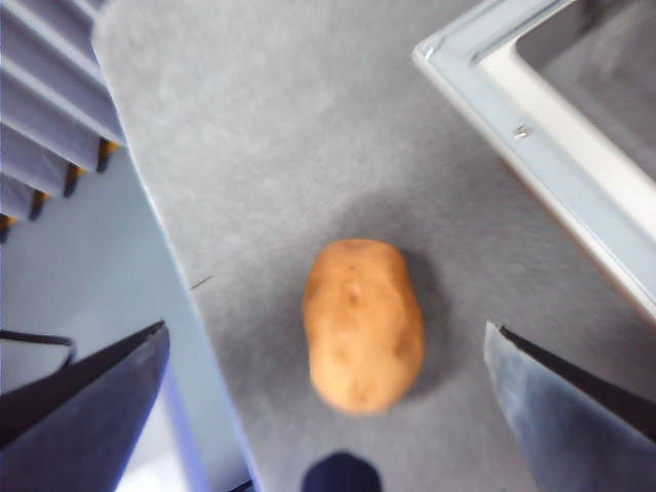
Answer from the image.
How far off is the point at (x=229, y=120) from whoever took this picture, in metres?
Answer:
It's about 0.349 metres away.
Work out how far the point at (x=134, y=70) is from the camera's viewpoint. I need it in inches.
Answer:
That's 15.8 inches.
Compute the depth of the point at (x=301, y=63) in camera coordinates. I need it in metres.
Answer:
Looks like 0.343 metres.
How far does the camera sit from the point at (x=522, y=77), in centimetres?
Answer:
The depth is 23.8 centimetres.
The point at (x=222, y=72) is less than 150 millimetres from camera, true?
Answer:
No.
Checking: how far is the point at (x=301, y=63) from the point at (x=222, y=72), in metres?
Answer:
Roughly 0.068 metres.
